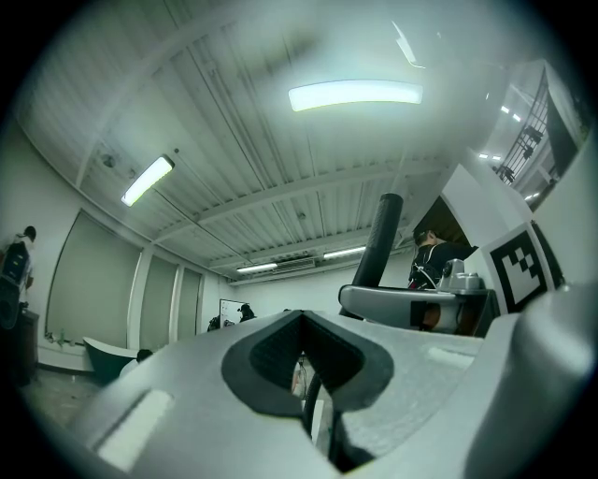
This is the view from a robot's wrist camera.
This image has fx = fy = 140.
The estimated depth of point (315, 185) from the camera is 5.8ft.
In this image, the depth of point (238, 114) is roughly 3.4ft.
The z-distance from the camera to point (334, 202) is 7.8ft.
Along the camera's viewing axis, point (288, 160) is 5.3ft out.
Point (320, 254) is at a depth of 13.0ft.
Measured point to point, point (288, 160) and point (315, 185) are 1.5ft apart.
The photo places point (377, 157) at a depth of 5.4ft.
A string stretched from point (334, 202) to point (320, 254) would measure 6.2ft.
